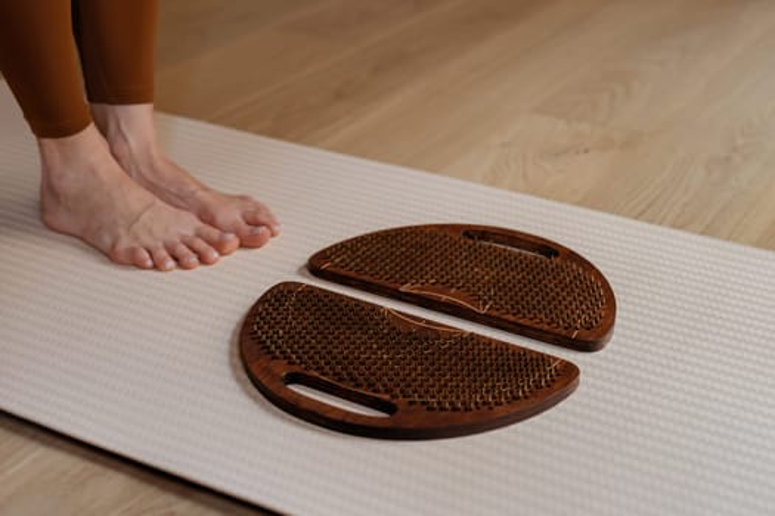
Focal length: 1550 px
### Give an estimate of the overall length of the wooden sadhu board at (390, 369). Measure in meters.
0.31

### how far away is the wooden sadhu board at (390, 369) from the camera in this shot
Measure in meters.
1.44

